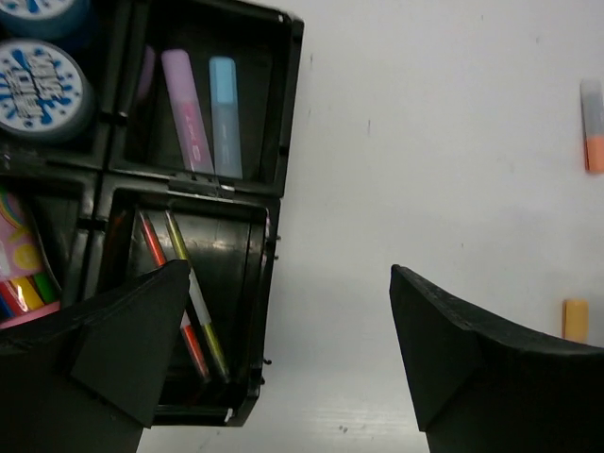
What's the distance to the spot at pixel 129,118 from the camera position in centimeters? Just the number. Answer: 24.6
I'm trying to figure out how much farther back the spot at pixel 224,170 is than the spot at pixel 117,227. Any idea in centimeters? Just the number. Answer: 6.1
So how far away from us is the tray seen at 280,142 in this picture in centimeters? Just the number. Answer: 27.1
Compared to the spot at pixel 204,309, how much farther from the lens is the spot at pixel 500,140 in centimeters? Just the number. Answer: 11.0
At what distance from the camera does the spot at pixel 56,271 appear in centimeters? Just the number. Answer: 29.1
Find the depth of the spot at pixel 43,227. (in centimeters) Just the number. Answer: 29.1
